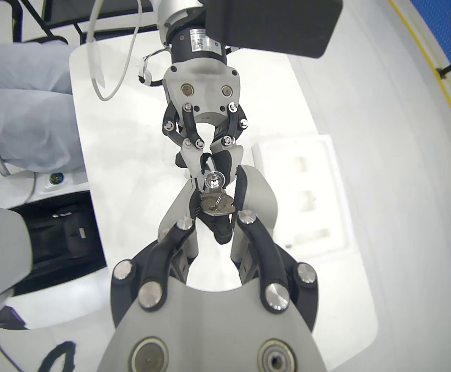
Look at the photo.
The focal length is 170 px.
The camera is 40.3 cm above the work surface.
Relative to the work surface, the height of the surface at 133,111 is 0.0 cm.
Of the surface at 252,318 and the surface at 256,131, the surface at 256,131 is lower.
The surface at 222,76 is 25.9 cm above the work surface.
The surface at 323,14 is 34.9 cm above the work surface.
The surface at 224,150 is 24.6 cm above the work surface.
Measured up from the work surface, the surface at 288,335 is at 35.2 cm.
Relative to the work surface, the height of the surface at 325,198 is 2.5 cm.
